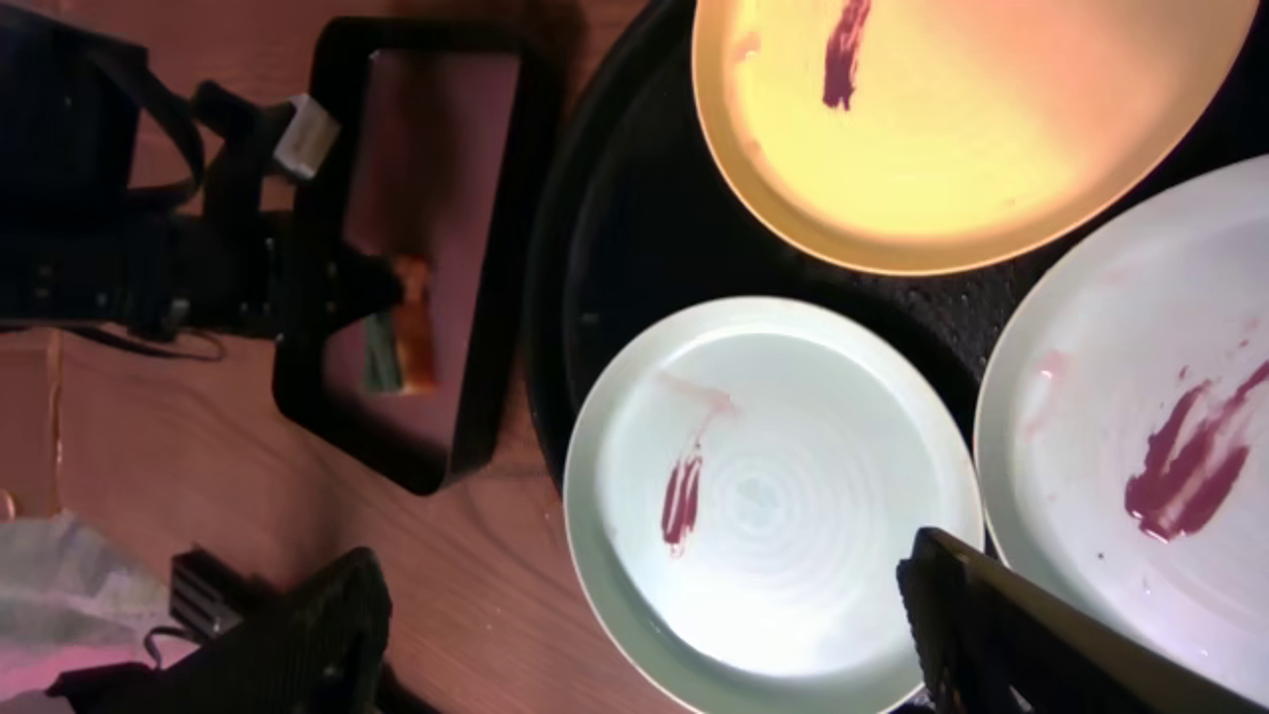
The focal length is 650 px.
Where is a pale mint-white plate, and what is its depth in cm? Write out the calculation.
Pixel: (768, 455)
Opposite edges: (565, 502), (978, 507)
Apparent size = √((978 − 565)² + (507 − 502)²) = 413 px
Real size ≈ 18.5 cm
Depth = focal length × real size / apparent size = 650 × 18.5 / 413 = 29.1 cm
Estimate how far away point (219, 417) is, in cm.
59.2
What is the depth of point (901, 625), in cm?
26.4
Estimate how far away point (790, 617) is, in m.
0.288
